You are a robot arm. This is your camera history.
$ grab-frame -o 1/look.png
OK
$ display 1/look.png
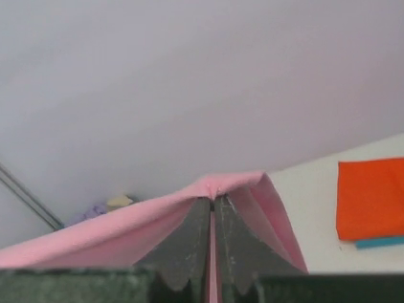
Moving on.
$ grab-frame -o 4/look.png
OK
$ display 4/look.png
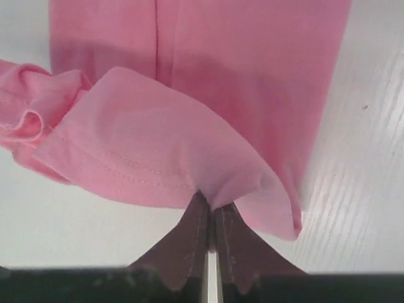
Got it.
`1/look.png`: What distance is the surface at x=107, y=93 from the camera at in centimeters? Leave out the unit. 90.8
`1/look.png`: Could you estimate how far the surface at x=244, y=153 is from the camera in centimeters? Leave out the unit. 98.3
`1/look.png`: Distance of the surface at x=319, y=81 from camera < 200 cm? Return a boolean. true
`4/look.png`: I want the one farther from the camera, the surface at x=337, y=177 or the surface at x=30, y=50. surface at x=30, y=50
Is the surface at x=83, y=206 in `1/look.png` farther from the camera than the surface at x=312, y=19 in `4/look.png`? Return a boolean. true
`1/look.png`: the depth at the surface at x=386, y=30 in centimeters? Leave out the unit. 74.3
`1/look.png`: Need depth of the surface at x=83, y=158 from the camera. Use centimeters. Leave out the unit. 105.2
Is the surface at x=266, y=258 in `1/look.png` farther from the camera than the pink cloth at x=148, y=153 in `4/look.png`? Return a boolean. false
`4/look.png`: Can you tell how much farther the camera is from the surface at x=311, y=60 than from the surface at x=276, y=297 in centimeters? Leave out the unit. 21.9
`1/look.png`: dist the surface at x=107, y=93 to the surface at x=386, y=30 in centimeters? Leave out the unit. 63.4
